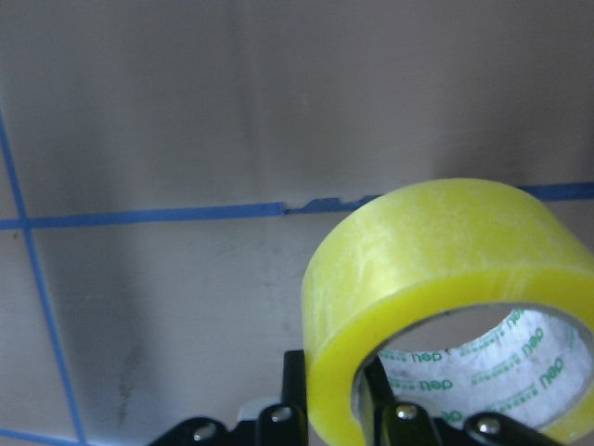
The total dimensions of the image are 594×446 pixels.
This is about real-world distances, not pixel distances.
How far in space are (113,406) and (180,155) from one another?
255 millimetres

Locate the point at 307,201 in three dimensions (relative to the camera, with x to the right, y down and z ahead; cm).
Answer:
(0.3, -1.3, 29.4)

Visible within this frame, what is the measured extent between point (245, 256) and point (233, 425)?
5.96 inches

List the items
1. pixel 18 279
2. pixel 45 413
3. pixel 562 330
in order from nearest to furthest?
1. pixel 562 330
2. pixel 18 279
3. pixel 45 413

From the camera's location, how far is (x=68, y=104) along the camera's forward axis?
0.339 metres

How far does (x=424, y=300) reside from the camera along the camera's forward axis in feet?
0.407

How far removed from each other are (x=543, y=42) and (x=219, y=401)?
344 millimetres

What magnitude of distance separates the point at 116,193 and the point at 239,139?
0.393 ft

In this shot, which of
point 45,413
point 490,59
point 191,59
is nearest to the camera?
point 490,59

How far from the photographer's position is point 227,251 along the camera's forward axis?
12.73 inches

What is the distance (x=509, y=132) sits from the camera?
0.809ft

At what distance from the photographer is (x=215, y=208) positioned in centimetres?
31.8

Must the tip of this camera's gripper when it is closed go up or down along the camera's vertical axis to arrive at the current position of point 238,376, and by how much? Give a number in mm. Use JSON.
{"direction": "down", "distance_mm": 67}

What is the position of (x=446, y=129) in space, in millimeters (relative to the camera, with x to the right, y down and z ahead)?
(86, -54, 257)

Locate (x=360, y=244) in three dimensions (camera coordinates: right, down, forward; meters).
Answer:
(0.020, 0.009, 0.148)

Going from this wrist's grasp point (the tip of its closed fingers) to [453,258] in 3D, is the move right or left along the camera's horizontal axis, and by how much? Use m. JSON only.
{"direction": "right", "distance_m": 0.033}

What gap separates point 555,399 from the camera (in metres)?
0.158

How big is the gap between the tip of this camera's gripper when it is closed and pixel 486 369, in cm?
7.4

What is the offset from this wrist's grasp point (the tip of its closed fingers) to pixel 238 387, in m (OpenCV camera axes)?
(-0.063, 0.077, 0.190)

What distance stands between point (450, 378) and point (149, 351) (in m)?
0.273

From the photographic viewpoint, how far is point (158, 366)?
0.373 m

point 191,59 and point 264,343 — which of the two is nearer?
point 191,59

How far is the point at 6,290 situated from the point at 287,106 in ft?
1.106

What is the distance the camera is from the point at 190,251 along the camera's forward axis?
13.16 inches

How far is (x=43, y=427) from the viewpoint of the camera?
1.462 feet

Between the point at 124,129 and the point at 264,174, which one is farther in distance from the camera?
the point at 124,129

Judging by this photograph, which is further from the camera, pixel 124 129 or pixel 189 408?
pixel 189 408
